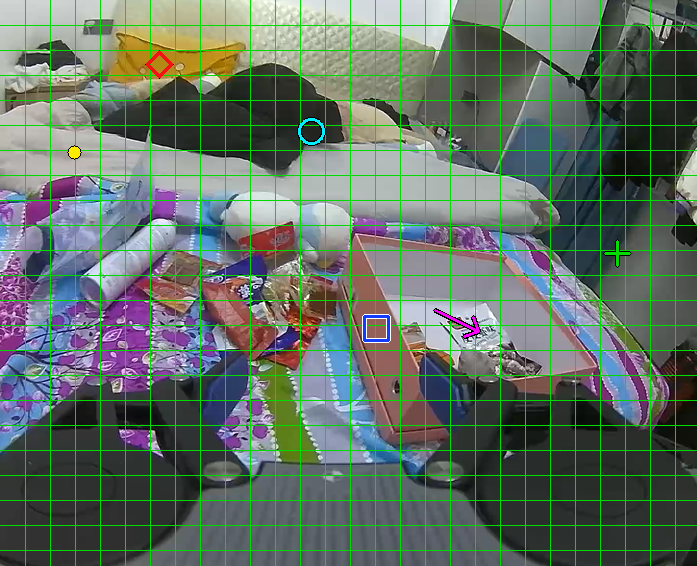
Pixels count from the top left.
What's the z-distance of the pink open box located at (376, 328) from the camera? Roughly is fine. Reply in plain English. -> The depth is 493 mm.
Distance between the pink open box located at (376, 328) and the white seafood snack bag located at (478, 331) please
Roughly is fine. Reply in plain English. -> Estimated: 271 mm.
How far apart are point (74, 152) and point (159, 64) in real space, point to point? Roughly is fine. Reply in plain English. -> My estimate is 1089 mm.
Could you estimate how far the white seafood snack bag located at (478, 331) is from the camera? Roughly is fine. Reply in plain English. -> Around 669 mm.
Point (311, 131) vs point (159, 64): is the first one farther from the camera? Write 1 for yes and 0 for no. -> 0
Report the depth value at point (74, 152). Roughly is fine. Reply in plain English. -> Point (74, 152) sits about 631 mm away.
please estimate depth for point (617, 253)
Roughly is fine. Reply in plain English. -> 2137 mm.
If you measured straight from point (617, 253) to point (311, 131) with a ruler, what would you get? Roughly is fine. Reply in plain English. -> The distance is about 2287 mm.
